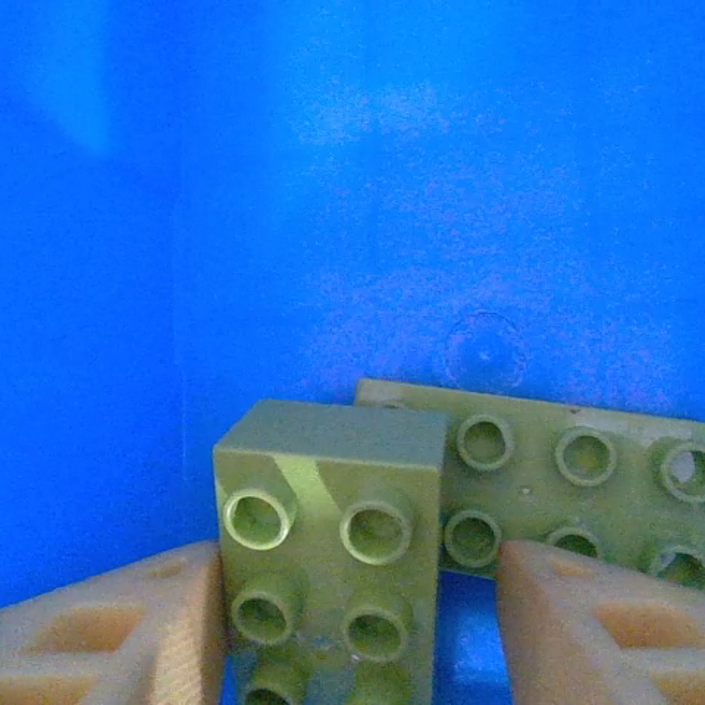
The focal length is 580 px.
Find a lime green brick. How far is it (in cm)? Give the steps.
Position in the image: (329, 507)
Endpoints: (221, 548), (436, 561)
Size in the image = √((436 − 221)² + (561 − 548)²) = 215 px
Physical size ≈ 3.0 cm
Distance = focal length × physical size ÷ size in the image = 580 × 3.0 ÷ 215 = 8.1 cm
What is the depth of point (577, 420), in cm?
9.3
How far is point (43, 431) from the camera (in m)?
0.085
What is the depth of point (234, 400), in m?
0.116
